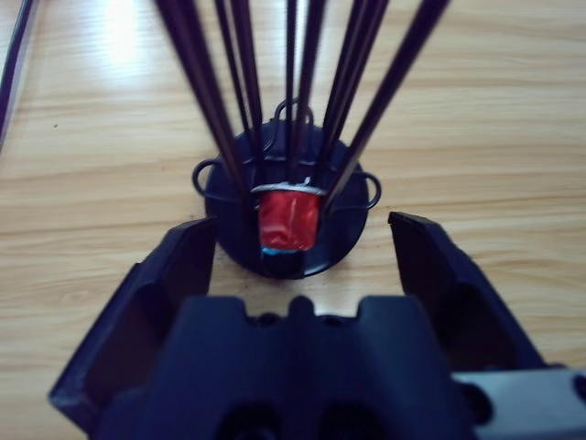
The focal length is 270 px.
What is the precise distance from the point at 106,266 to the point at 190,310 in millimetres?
149

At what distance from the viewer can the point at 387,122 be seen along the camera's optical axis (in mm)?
208

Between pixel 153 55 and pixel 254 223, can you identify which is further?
pixel 153 55

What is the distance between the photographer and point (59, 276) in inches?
6.66

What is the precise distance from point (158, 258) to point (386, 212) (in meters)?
0.15

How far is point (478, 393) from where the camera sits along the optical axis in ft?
0.16

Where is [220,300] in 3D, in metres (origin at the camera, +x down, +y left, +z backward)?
(0.016, 0.019, -0.063)

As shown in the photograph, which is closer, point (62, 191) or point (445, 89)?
point (62, 191)

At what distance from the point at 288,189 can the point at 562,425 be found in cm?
9.7

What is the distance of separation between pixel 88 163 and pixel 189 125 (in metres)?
0.07

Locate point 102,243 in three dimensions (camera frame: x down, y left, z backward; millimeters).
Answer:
(7, 128, -175)

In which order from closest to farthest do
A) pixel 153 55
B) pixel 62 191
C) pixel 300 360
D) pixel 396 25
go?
pixel 300 360 < pixel 62 191 < pixel 153 55 < pixel 396 25

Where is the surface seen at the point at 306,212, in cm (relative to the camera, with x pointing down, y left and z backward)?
(-0.9, -0.2, -11.4)

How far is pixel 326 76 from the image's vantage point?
8.35 inches

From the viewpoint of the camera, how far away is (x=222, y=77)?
203mm

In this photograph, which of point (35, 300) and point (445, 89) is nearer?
point (35, 300)

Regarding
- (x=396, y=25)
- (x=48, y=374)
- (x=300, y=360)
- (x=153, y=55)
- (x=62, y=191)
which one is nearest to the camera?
(x=300, y=360)

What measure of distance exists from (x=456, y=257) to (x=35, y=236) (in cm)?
23.8

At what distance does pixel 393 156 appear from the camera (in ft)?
0.67

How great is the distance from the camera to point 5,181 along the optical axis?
177 millimetres

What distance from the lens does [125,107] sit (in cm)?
19.4

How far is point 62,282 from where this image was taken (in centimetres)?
16.8

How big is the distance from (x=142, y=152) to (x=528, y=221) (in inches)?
11.21
